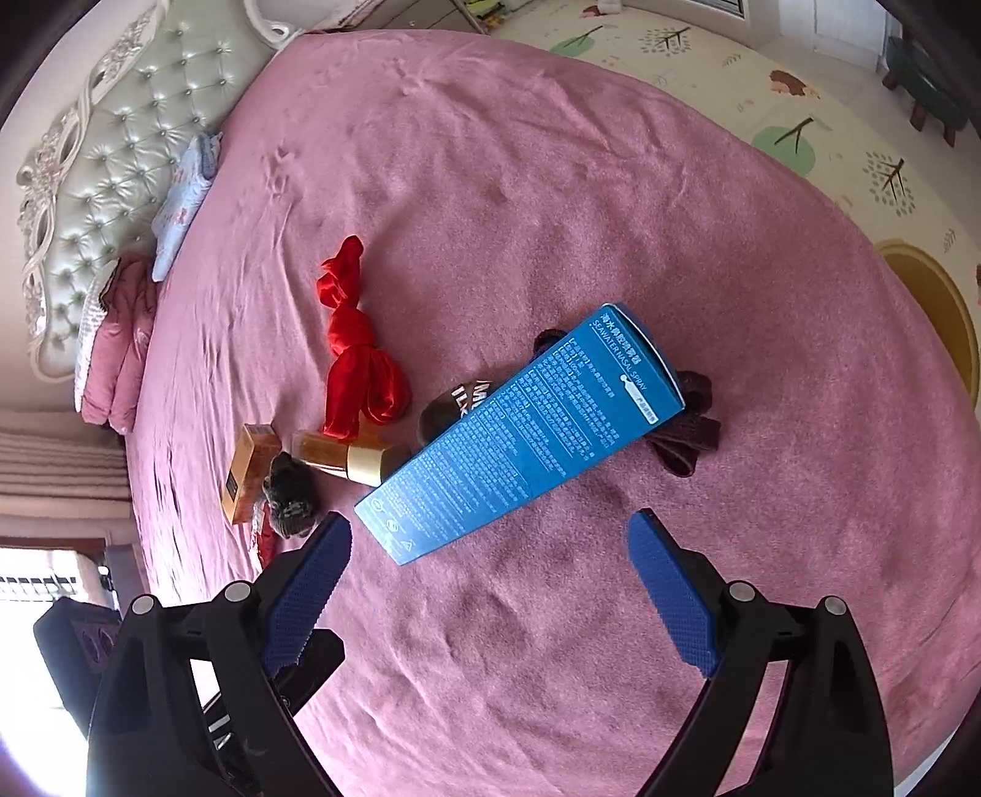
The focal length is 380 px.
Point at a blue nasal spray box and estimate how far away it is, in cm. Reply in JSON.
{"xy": [604, 385], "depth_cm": 12.7}
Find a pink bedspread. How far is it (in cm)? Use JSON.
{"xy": [512, 189], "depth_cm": 23.5}
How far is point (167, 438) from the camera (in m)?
0.652
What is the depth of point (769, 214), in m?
0.153
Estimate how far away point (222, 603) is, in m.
0.061
